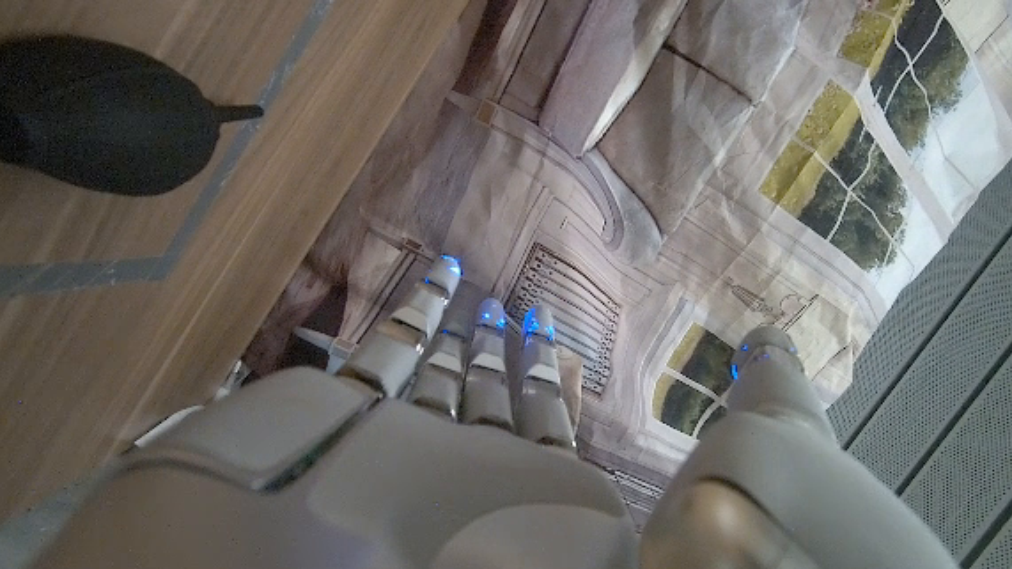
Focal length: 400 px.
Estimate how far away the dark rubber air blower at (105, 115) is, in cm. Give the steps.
Physical size ≈ 5.3 cm
Edges: (82, 187), (128, 49)
Size in pixels = √((128 - 82)² + (187 - 49)²) = 145 px
Distance from the camera = focal length · physical size / size in pixels = 400 · 5.3 / 145 = 14.6 cm
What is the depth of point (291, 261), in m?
0.49
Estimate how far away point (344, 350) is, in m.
0.54
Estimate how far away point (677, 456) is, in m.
0.66
